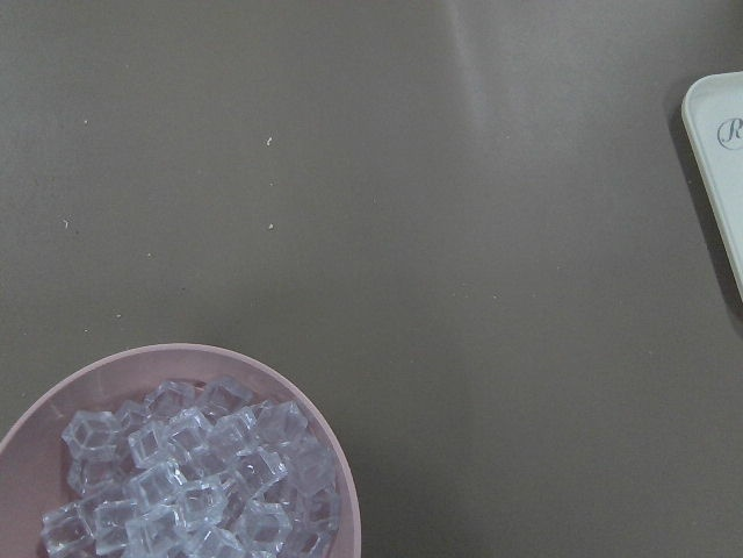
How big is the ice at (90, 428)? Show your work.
Actual size ≈ 2.8 cm
Edge pixels: (88, 459), (92, 412)
Apparent size = √((92 − 88)² + (459 − 412)²) = 47 px
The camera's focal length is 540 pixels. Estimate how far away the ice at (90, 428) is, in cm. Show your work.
Distance from the camera = focal length × actual size ÷ apparent size = 540 × 2.8 ÷ 47 = 32.2 cm
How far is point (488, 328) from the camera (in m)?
0.396
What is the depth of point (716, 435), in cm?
38.1
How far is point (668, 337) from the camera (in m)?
0.398
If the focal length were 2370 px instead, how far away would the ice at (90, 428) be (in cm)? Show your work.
Distance from the camera = focal length × actual size ÷ apparent size = 2370 × 2.8 ÷ 47 = 141.2 cm
